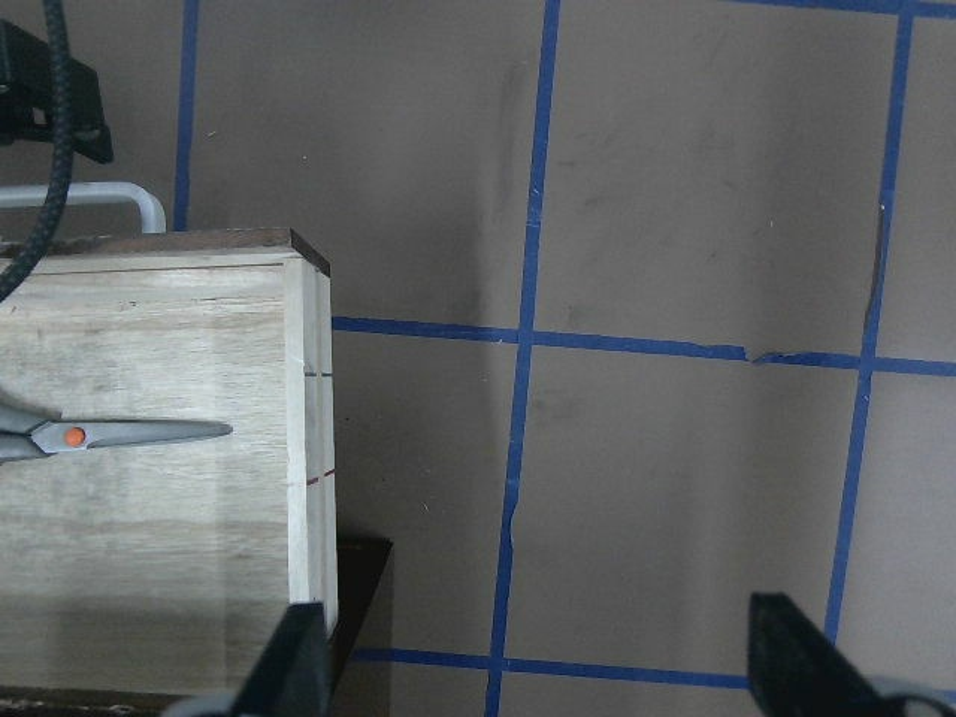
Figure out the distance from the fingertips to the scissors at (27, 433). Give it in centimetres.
33.0

